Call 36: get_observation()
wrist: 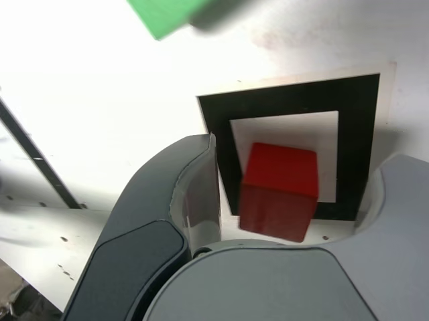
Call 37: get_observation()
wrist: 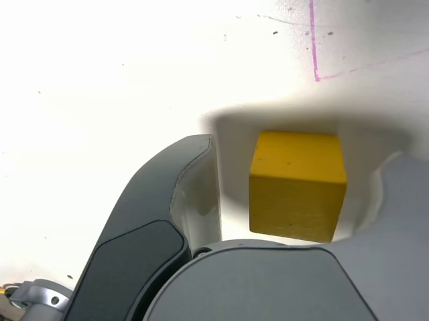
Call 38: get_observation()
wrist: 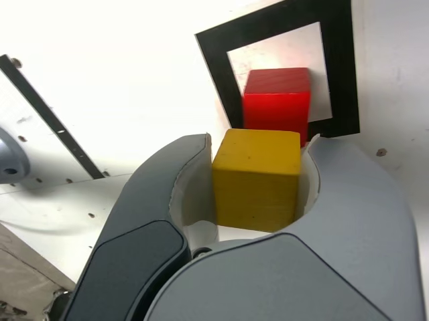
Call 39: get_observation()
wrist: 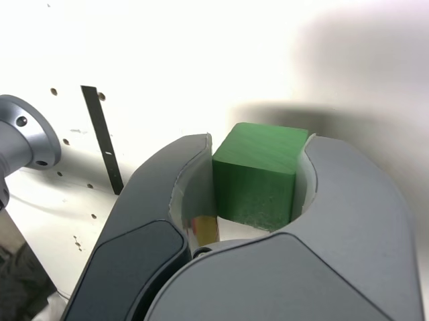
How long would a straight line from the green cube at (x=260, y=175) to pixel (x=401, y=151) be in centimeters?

15.7 cm

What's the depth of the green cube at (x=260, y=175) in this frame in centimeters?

10.8 cm

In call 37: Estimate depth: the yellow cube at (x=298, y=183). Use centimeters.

11.2 cm

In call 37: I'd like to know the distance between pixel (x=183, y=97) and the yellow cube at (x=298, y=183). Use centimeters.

7.8 cm

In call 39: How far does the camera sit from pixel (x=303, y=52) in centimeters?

18.5 cm

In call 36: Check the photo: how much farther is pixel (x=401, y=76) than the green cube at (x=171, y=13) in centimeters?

2.6 cm

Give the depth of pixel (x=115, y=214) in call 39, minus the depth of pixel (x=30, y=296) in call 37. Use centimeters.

-30.8 cm

